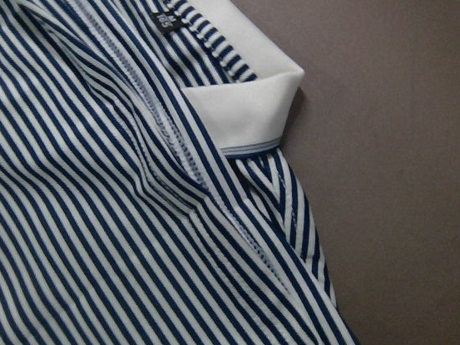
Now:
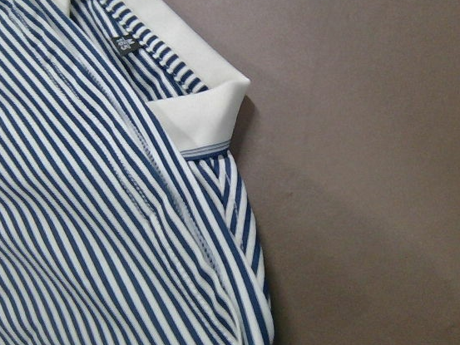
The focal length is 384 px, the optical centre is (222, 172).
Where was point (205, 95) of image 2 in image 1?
moved
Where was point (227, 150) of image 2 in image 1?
moved
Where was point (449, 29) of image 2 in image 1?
out of view
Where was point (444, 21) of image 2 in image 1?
out of view
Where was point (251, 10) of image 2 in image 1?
out of view
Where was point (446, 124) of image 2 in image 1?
out of view
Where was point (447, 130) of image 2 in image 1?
out of view
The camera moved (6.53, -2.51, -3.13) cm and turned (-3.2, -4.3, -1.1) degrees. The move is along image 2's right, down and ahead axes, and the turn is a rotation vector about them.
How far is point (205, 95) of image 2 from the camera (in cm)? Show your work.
In image 1: it moved, so can't triangulate
Estimated depth ≈ 21.8 cm
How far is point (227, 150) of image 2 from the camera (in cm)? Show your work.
In image 1: it moved, so can't triangulate
Estimated depth ≈ 22.0 cm
